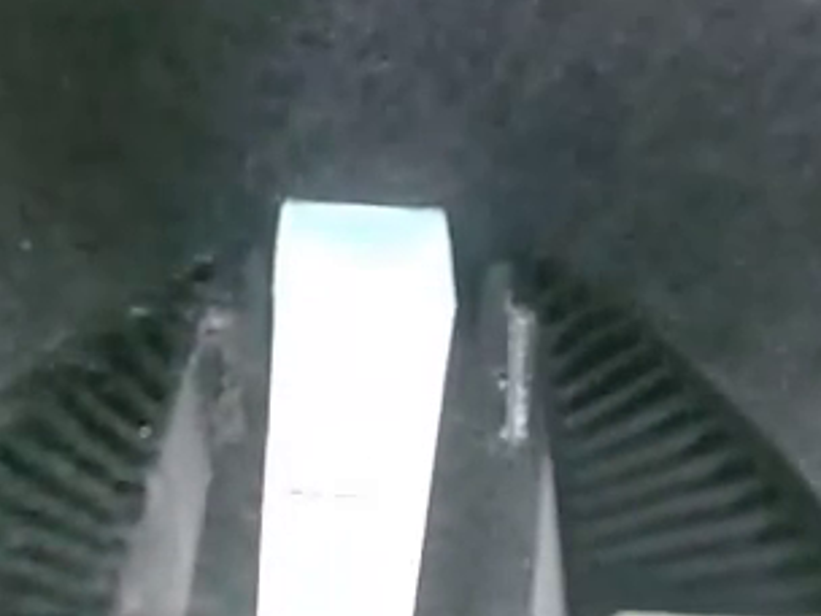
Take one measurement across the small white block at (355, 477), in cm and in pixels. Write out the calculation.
True size ≈ 1.7 cm
Edges: (265, 474), (430, 481)
Apparent size = √((430 − 265)² + (481 − 474)²) = 165 px
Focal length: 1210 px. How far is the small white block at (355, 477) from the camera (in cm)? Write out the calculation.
Depth = focal length × true size ÷ apparent size = 1210 × 1.7 ÷ 165 = 12.5 cm
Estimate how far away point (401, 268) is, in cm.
11.9
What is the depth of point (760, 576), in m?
0.088
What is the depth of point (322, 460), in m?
0.125
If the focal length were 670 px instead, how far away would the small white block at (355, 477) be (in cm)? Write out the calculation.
Depth = focal length × true size ÷ apparent size = 670 × 1.7 ÷ 165 = 6.9 cm
